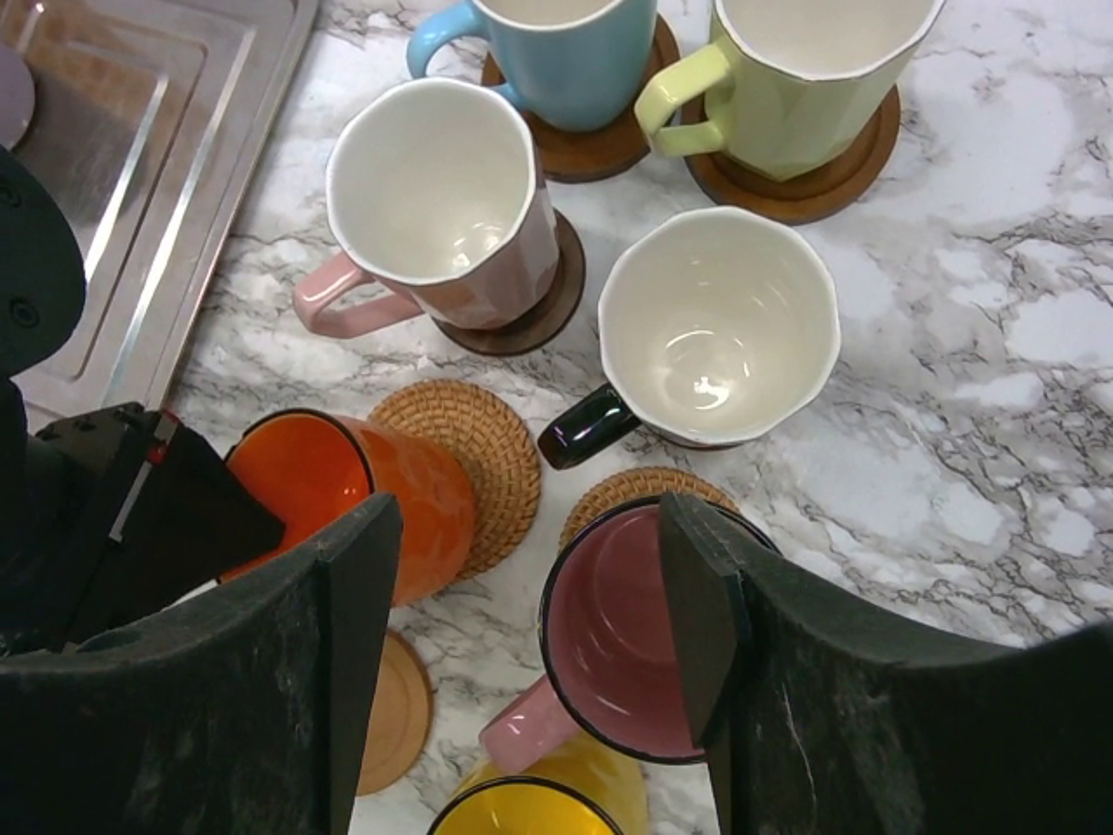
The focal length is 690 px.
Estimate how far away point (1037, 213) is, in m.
0.339
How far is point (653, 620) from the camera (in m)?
0.330
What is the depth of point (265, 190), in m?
0.400
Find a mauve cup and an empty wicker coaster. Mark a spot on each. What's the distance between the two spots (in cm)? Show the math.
Mauve cup: at (618, 635), depth ≈ 32.9 cm
Empty wicker coaster: at (472, 456), depth ≈ 36.2 cm
Difference across the image ≈ 11.2 cm
Depth difference = 36.2 − 32.9 = 3.3 cm
Distance = √(difference across the image² + depth difference²) = √(11.2² + 3.3²) = 11.7 cm
